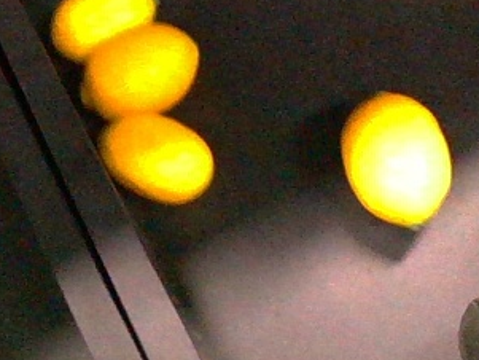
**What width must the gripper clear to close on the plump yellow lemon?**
66 mm

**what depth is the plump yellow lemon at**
388 mm

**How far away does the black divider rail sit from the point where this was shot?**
393 mm

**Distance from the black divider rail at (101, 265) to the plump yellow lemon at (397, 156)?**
194 mm

